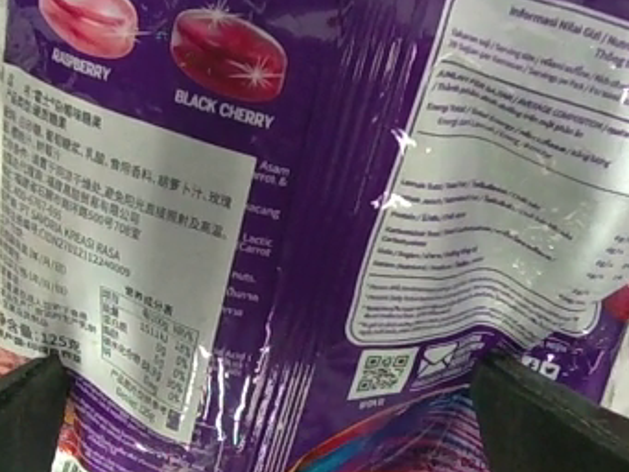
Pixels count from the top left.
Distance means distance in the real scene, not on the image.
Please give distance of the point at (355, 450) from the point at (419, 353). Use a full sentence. The estimated distance from the point at (419, 353) to the point at (355, 450) is 24mm.
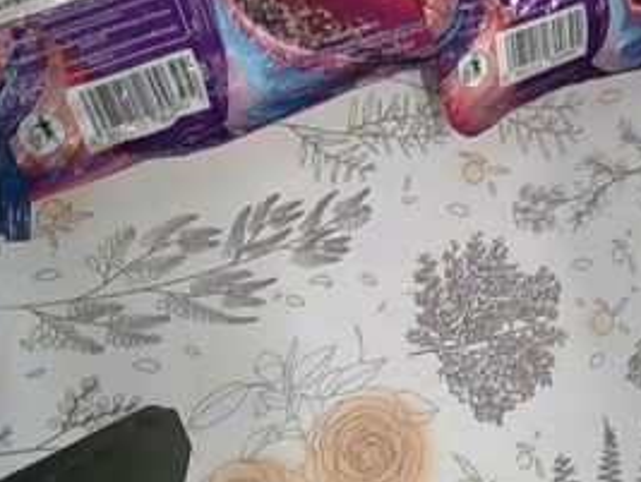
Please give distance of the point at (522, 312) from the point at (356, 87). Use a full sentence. The estimated distance from the point at (356, 87) to the point at (522, 312) is 94mm.
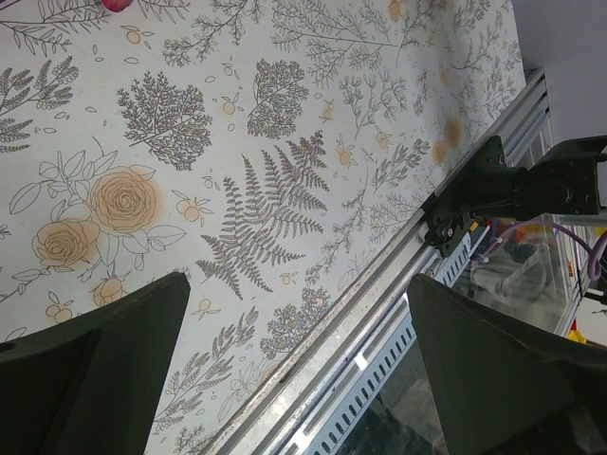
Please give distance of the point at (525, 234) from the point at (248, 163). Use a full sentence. The estimated distance from the point at (248, 163) to the point at (525, 234) is 561mm.
